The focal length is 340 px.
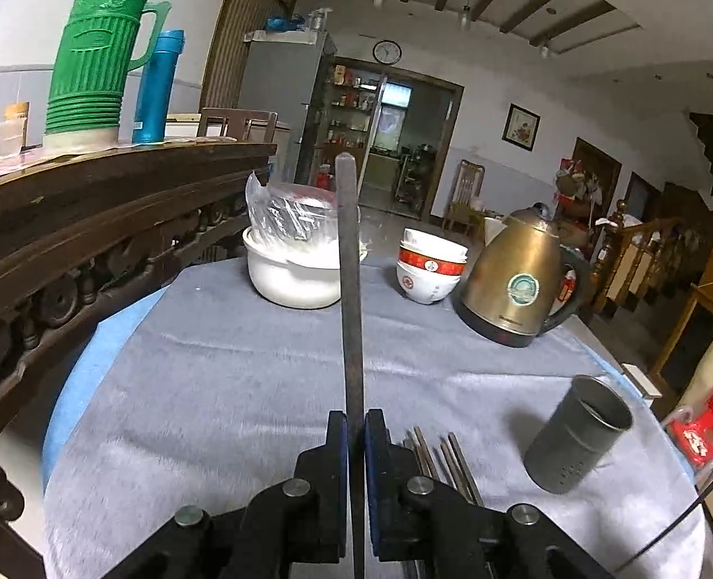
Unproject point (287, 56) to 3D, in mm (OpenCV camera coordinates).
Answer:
(-539, -1950, 2308)

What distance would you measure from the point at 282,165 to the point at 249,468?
257.6 cm

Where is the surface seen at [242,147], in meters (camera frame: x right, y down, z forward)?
(-0.234, -0.304, 0.649)

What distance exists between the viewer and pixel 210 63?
1904 mm

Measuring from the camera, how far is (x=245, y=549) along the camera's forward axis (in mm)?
49

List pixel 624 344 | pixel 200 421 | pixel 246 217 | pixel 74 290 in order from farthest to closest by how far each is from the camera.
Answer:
pixel 624 344 > pixel 246 217 > pixel 74 290 > pixel 200 421

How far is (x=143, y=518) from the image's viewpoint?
160 mm

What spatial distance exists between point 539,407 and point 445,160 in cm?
445.9

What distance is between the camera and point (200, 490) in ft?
0.65

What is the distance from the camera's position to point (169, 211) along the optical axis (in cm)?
45.4

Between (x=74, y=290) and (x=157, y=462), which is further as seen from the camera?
(x=74, y=290)

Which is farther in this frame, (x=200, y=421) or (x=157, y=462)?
(x=200, y=421)

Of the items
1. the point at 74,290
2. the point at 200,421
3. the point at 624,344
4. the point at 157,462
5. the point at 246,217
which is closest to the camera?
the point at 157,462

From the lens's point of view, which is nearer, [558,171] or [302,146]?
[302,146]

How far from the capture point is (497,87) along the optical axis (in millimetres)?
3785

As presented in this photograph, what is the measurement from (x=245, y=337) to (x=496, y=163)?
4726 mm

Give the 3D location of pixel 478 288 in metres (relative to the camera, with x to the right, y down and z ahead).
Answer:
(0.198, -0.004, 0.537)

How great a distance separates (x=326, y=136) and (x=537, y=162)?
2952 millimetres

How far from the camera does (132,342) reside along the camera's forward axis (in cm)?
31.6

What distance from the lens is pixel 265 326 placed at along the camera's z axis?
41.4cm

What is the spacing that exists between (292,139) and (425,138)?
255.9 centimetres

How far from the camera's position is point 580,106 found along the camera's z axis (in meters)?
3.67

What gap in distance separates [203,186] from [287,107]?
2.37 m
